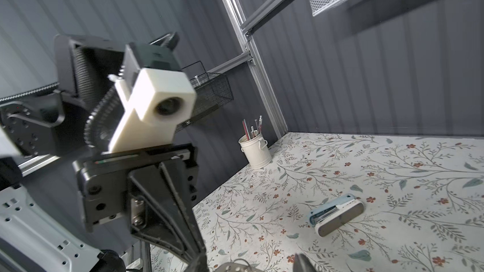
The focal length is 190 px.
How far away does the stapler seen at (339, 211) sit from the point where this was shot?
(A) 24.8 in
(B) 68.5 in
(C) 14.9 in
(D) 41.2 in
C
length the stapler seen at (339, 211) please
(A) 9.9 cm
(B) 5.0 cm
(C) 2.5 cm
A
